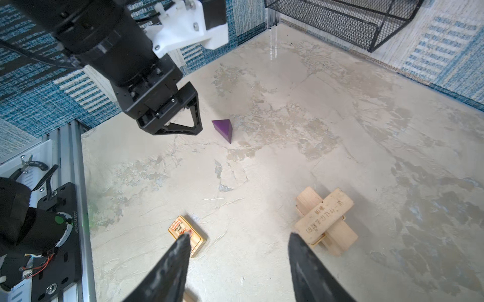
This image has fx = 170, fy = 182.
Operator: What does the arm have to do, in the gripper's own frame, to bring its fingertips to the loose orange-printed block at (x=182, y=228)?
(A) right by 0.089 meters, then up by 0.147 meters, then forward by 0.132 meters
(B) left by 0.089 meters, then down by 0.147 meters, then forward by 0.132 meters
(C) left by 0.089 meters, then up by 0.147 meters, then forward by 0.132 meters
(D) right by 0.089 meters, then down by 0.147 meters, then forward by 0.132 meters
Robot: (B)
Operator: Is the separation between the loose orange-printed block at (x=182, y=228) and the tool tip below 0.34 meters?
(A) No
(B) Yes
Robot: (B)
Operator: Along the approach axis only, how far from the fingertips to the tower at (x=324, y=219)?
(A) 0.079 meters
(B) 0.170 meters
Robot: (A)
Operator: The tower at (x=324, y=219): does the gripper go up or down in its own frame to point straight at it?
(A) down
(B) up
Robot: (A)
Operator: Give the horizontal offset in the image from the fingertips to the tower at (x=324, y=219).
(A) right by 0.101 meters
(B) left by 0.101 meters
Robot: (A)
